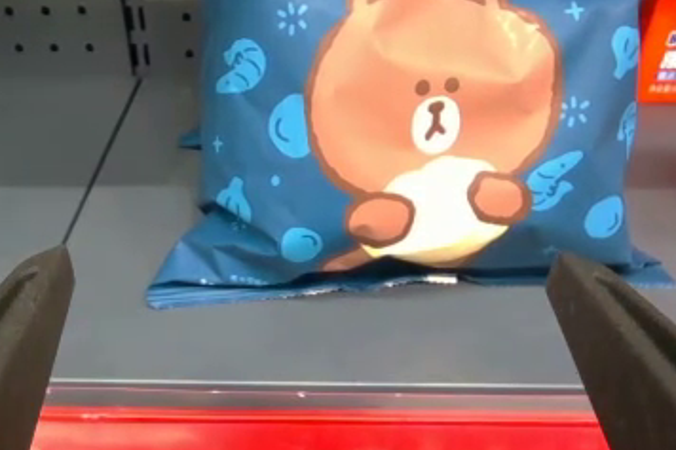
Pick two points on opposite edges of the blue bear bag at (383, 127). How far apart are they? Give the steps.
Physical size ≈ 16.0 cm
Edges: (202, 127), (635, 127)
Apparent size = 635 - 202 = 433 px
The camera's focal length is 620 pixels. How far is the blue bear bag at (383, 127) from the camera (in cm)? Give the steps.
Depth = focal length × physical size / apparent size = 620 × 16.0 / 433 = 22.9 cm
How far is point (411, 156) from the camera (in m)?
0.213
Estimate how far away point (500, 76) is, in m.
0.206
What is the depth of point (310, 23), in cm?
20.3
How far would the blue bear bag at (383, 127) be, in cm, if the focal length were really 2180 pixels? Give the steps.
Depth = focal length × physical size / apparent size = 2180 × 16.0 / 433 = 80.6 cm
